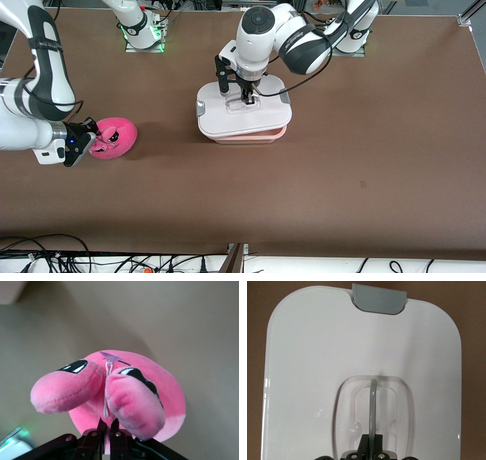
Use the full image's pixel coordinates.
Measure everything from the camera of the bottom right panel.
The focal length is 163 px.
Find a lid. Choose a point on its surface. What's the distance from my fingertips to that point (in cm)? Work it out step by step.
Where the fingertips would meet: at (371, 444), depth ≈ 16.4 cm
Lid: at (309, 365), depth ≈ 18.6 cm
Ahead = object depth - fingertip depth = 18.6 - 16.4 = 2.2 cm
Right of the fingertips ≈ -7.3 cm
Down from the fingertips ≈ -8.3 cm
Distance = √(ahead² + right² + down²) = √(2.2² + (-7.3)² + (-8.3)²) = 11.3 cm
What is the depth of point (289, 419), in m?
0.179
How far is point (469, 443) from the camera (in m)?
0.437
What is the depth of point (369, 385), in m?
0.203
